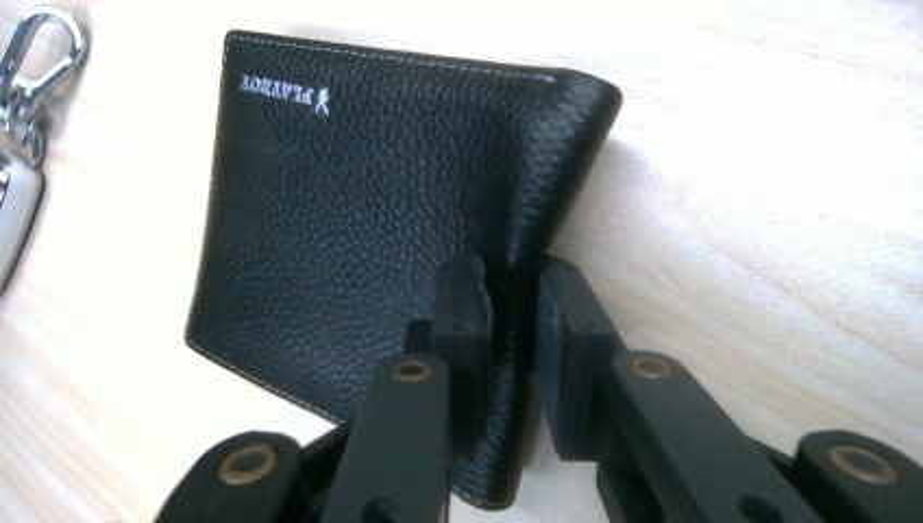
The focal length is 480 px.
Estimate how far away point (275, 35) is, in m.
0.116
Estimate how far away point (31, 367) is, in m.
0.203
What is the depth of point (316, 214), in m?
0.111
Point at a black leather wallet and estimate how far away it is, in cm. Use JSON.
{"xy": [405, 157], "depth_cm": 9.7}
